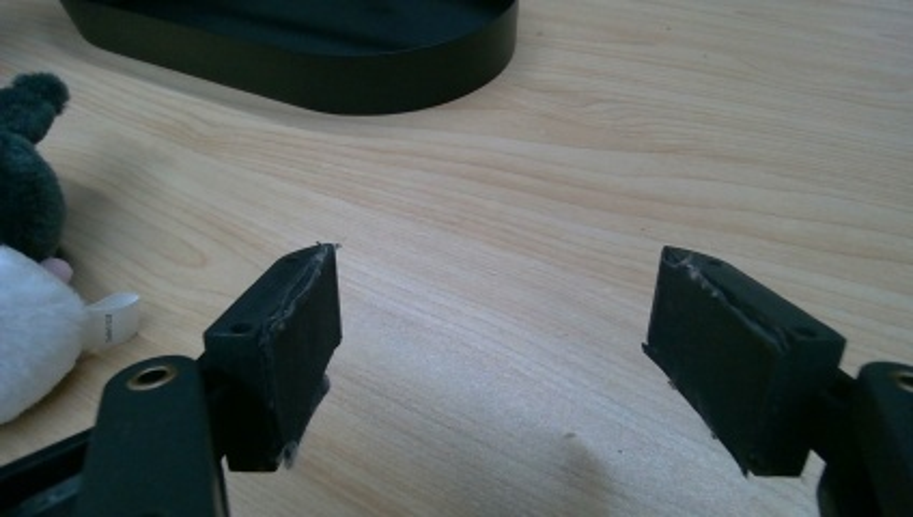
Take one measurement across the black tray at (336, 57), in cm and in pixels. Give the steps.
Physical size ≈ 21.0 cm
Opposite edges: (132, 57), (509, 57)
Size in the image = 509 − 132 = 377 px
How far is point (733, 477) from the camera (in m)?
0.117
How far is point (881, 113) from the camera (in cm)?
21.5
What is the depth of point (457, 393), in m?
0.133
